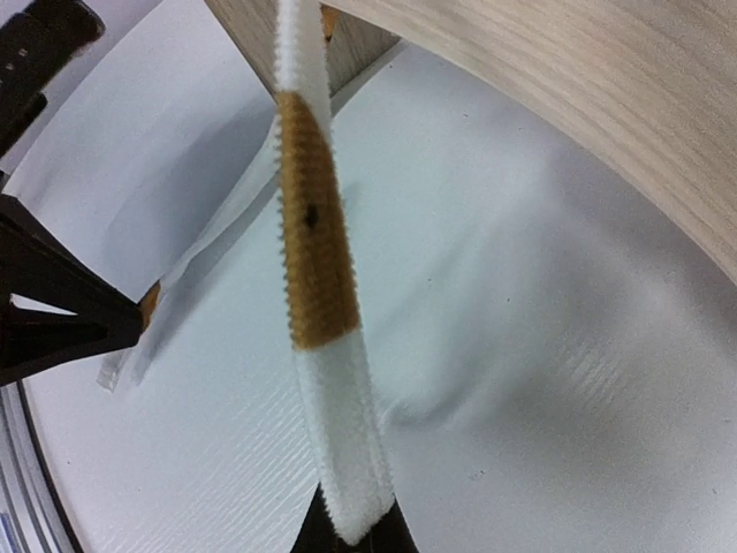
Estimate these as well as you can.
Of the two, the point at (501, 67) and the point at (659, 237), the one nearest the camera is the point at (501, 67).
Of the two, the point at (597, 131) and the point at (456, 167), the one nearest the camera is the point at (597, 131).
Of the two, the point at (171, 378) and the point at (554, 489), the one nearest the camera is the point at (554, 489).
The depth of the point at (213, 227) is 7.0 inches.
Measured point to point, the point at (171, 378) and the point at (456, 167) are 5.9 inches apart.
